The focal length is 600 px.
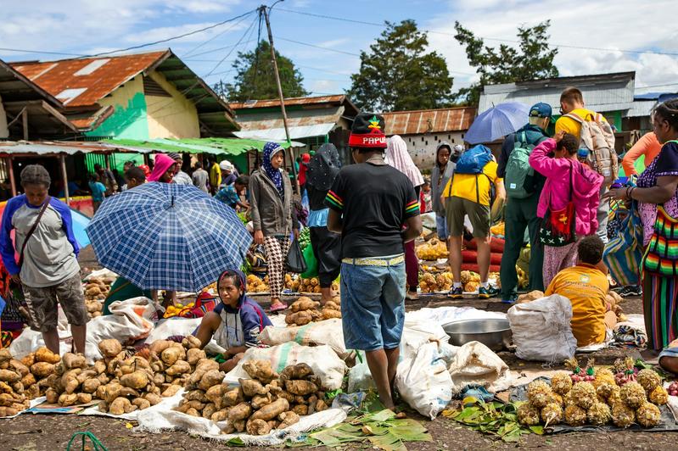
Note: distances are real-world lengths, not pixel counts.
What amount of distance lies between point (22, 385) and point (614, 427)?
4235 millimetres

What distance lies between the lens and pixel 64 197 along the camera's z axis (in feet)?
54.0

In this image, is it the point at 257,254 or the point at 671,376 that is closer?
the point at 671,376

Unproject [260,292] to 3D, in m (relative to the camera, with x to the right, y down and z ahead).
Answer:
(-1.11, 0.95, 8.52)

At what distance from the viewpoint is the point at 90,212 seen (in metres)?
18.2

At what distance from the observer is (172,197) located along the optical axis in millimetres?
5698

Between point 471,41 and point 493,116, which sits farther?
point 471,41

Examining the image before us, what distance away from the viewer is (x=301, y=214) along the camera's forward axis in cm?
784

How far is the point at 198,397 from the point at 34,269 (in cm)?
188

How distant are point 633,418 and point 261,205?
15.2 feet

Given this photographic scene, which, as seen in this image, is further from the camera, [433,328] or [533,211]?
[533,211]

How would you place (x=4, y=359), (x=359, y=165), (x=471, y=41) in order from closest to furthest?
(x=359, y=165) → (x=4, y=359) → (x=471, y=41)

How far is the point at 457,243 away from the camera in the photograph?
7333mm

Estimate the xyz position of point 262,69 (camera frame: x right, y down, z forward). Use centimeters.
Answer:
(-959, -1966, 7544)

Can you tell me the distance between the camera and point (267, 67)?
240ft

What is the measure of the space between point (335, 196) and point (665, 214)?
2.55 meters

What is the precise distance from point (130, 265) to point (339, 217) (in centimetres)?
231

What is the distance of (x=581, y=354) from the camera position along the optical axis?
5.04m

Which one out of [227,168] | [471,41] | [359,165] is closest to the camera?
[359,165]

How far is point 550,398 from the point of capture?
3.80 meters

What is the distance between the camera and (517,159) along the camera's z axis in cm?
641

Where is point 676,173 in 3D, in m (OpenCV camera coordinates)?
(2.46, -0.38, 4.37)

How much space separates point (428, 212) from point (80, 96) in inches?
512
